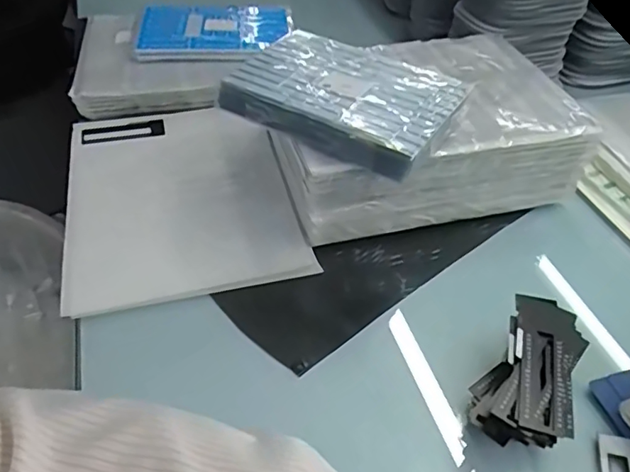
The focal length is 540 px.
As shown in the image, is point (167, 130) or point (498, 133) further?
point (167, 130)

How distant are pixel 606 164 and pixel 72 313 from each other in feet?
1.70

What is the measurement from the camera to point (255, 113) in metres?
0.45

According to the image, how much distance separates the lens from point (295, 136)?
0.44 m

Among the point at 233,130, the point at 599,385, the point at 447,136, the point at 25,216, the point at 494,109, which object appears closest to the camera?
the point at 599,385

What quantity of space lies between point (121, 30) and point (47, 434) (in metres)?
0.53

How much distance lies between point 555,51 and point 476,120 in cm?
25.5

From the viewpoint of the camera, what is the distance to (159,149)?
55.2 cm

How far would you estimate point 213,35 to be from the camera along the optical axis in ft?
2.09

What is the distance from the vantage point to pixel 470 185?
1.555ft

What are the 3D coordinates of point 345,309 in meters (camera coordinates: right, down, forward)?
(0.029, 0.070, 0.510)

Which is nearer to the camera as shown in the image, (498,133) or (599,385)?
(599,385)

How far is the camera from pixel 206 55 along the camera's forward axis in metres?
0.63

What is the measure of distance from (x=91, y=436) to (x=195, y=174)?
27.9 cm

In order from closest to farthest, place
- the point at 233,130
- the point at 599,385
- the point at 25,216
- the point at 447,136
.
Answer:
the point at 599,385
the point at 447,136
the point at 233,130
the point at 25,216

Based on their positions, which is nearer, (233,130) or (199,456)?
(199,456)

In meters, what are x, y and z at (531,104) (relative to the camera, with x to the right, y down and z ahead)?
(0.198, -0.120, 0.489)

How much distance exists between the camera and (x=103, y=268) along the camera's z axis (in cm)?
45.4

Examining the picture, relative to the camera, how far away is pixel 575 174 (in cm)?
50.4

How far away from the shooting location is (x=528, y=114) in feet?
1.58

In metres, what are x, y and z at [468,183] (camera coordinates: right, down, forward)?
(0.135, -0.046, 0.471)

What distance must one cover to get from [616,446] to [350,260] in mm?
244

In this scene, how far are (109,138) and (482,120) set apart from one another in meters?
0.38
